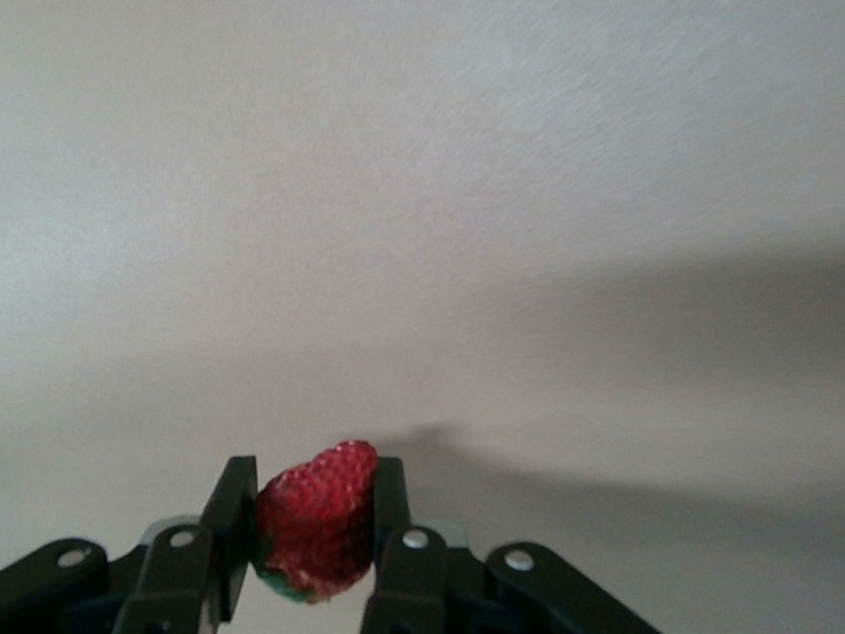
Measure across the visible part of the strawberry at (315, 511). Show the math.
True span ≈ 3.3 cm
Endpoints: (308, 603), (321, 451)
Span in the image = √((321 - 308)² + (603 - 451)²) = 153 px
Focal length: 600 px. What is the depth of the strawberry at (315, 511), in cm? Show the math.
Distance = focal length × true span / span in the image = 600 × 3.3 / 153 = 12.9 cm
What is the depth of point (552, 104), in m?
0.138
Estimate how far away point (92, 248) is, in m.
0.225
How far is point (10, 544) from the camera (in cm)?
29.1
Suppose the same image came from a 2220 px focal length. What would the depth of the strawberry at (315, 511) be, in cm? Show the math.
Distance = focal length × true span / span in the image = 2220 × 3.3 / 153 = 47.9 cm
